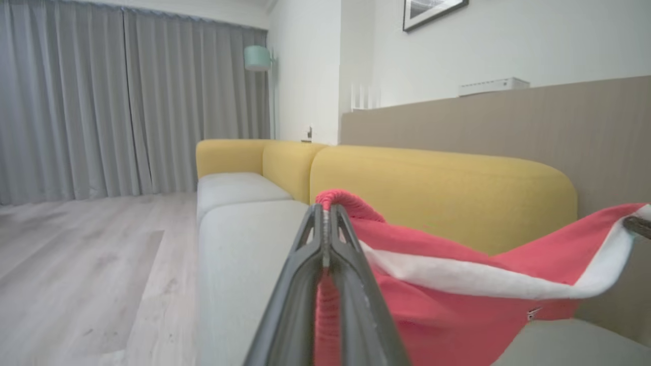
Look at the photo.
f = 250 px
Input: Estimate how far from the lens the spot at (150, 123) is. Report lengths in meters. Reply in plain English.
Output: 2.82 m from the camera.
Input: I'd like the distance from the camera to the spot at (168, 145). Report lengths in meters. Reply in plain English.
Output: The depth is 2.95 m.
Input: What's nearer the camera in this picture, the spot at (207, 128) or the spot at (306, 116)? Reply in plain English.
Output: It's the spot at (306, 116).
